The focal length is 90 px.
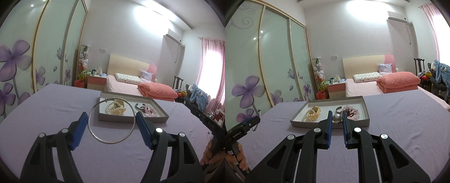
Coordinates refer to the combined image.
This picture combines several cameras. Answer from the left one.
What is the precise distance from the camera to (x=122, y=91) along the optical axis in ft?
4.864

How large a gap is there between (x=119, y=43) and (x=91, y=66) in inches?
38.86

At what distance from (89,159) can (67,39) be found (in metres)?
1.722

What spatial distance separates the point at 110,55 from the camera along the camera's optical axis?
6.979 ft

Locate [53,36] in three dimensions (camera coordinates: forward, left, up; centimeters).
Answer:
(76.8, 79.3, 74.2)

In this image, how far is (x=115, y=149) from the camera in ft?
0.653

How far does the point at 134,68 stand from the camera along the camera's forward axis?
2.300m

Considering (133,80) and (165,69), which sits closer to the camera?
(133,80)

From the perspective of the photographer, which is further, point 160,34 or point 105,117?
point 160,34

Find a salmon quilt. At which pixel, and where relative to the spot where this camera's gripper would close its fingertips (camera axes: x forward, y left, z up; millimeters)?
[157,91], offset (1144, -737, 38)

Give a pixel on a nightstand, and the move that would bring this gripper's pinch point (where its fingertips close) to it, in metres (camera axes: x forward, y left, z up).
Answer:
[96, 81], offset (1.906, 0.374, 0.278)

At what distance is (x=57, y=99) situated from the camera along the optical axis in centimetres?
35.5

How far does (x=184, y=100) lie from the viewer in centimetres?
191.2

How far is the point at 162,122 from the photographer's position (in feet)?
1.119

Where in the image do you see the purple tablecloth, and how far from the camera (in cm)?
[46,112], 25.5 cm

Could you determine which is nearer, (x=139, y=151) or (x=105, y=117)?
(x=139, y=151)

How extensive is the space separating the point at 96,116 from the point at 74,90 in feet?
0.843

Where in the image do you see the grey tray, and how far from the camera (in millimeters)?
(126,119), 304 millimeters

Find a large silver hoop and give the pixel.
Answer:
(98, 138)

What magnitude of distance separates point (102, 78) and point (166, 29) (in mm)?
2768

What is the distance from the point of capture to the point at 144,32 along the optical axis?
1959 millimetres

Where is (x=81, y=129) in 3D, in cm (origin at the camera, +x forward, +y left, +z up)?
(8.7, 3.5, -4.2)
